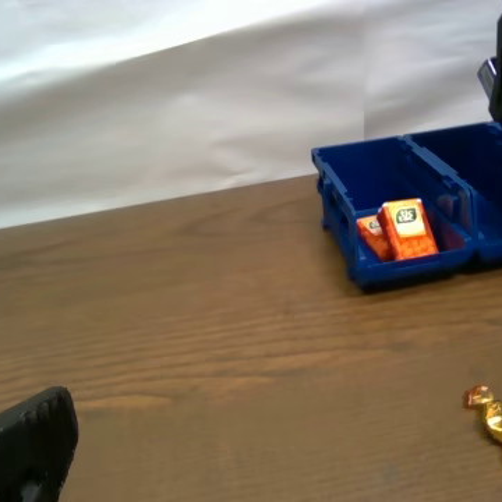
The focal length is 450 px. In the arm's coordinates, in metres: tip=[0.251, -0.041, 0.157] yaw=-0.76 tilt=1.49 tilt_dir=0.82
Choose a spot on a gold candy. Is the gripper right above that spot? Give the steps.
Gold candy: pixel (497, 412)
Going straight down, the gripper lands: below the picture
Error right in the picture ≈ 0.104 m
Error up in the picture ≈ 0.123 m
Picture right, in the arm's axes = (cos(yaw), sin(yaw)) = (cos(-0.76), sin(-0.76)) = (0.725, -0.689)
Picture up, in the arm's axes = (-sin(yaw), cos(yaw)) = (0.689, 0.725)
Move = error right × picture right + error up × picture up = 0.104 × (0.725, -0.689) + 0.123 × (0.689, 0.725) = (0.160, 0.018) m
New position = tip + move = (0.251, -0.041) + (0.160, 0.018) = (0.411, -0.023) m
Length of the move = √(0.160² + 0.018²) = 0.161 m
Lined up (within 0.02 m)? 0.161 ≥ 0.02, so no
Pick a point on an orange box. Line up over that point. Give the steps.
Orange box: pixel (400, 215)
Going straight down, the gripper lands: below the picture
Error right in the picture ≈ 0.072 m
Error up in the picture ≈ 0.299 m
Picture right, in the arm's axes = (cos(yaw), sin(yaw)) = (cos(-0.76), sin(-0.76)) = (0.725, -0.689)
Picture up, in the arm's axes = (-sin(yaw), cos(yaw)) = (0.689, 0.725)
Move = error right × picture right + error up × picture up = 0.072 × (0.725, -0.689) + 0.299 × (0.689, 0.725) = (0.258, 0.167) m
New position = tip + move = (0.251, -0.041) + (0.258, 0.167) = (0.509, 0.126) m
Length of the move = √(0.258² + 0.167²) = 0.307 m
Already lined up (within 0.02 m)? 0.307 ≥ 0.02, so no
